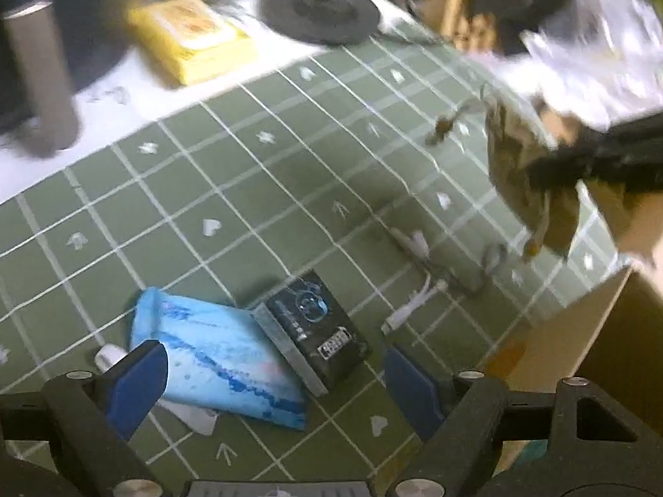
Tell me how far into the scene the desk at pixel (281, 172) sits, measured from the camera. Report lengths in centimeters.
The depth is 41.3 centimeters.
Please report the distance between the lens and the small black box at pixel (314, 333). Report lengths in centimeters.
It's roughly 30.1 centimeters from the lens.
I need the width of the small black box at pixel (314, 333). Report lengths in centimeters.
About 7.2 centimeters across.
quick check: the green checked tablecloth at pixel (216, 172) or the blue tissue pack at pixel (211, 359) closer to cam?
The blue tissue pack is the nearer one.
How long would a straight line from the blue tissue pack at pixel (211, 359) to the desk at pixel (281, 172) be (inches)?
I'd say 7.1 inches.
